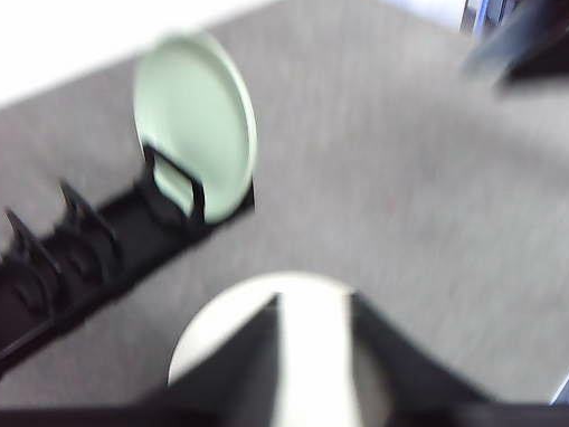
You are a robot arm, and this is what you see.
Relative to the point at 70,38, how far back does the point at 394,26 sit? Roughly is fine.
Around 0.15 meters.
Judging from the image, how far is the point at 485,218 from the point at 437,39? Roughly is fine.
Around 0.44 meters.
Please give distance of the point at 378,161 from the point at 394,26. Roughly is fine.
Around 0.40 meters.
